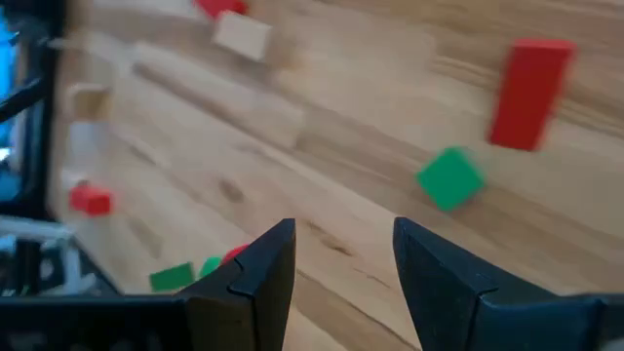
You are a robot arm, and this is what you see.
The red block at (528, 93) never gets reached by a sideways scan starting at the image centre if the scan goes which way, left or right?
left

Which edge of the red block at (528, 93), right or left as the camera sees it, should a person grab to hold it at the end nearest the gripper?
left

Someone directly in front of the camera, looking back at it, wants to face the small green block at (450, 177). Should they turn left or right?
left

